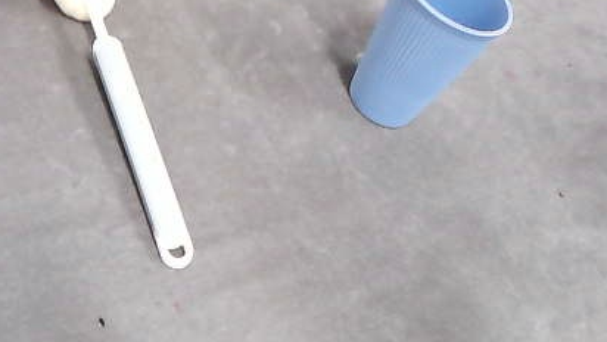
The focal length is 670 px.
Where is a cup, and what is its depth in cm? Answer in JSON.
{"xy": [405, 52], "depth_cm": 45.0}
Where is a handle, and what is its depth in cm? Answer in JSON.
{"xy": [173, 239], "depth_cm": 38.7}
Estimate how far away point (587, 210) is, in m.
0.55
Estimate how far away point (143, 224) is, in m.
0.40
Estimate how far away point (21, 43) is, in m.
0.44
